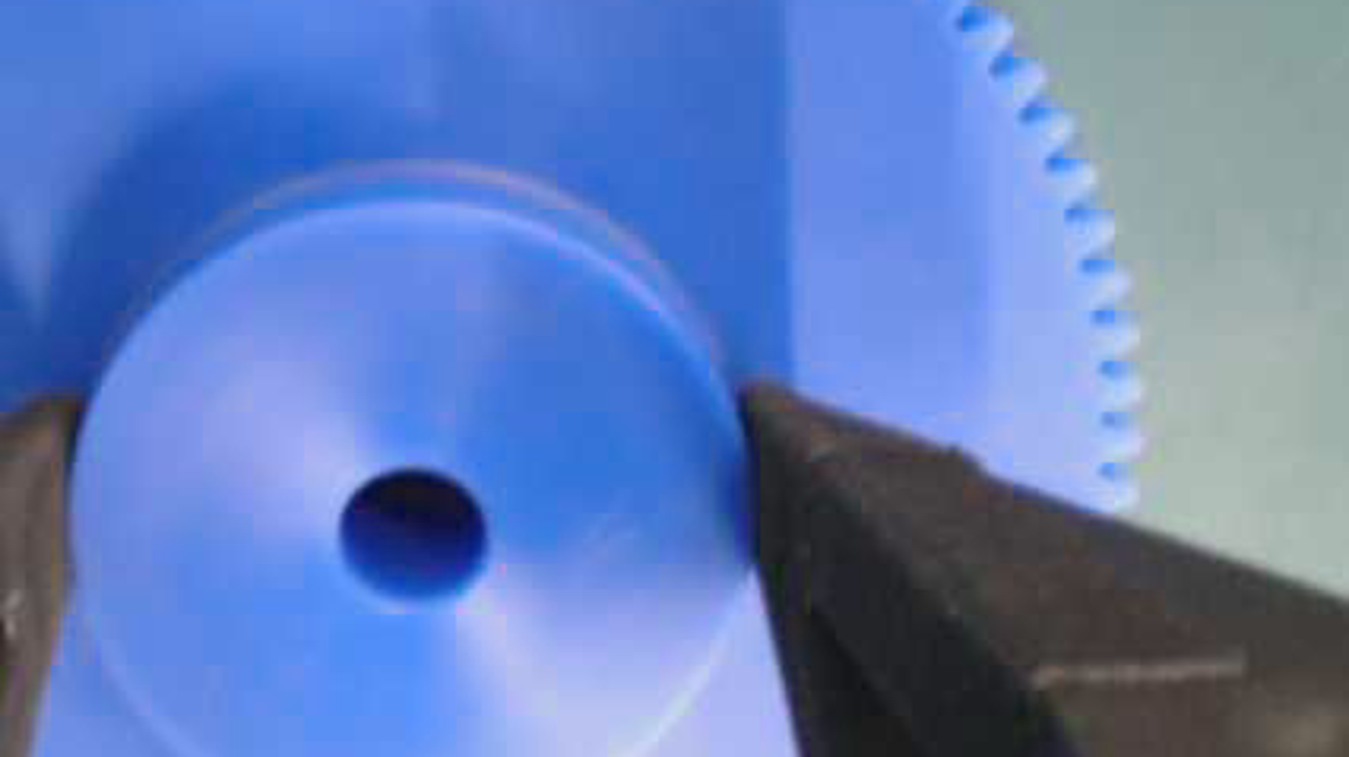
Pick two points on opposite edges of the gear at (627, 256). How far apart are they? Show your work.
Real size ~ 9.3 cm
Opposite edges: (67, 636), (988, 13)
Size in the image = sqrt((988 - 67)**2 + (636 - 13)**2) = 1112 px
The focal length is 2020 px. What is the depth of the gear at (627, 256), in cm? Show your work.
Depth = focal length * real size / size in the image = 2020 * 9.3 / 1112 = 16.9 cm
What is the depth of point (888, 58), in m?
0.16
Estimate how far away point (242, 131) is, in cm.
16.3
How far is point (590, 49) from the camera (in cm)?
16.2
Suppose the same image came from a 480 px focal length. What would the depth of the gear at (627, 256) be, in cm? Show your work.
Depth = focal length * real size / size in the image = 480 * 9.3 / 1112 = 4.0 cm
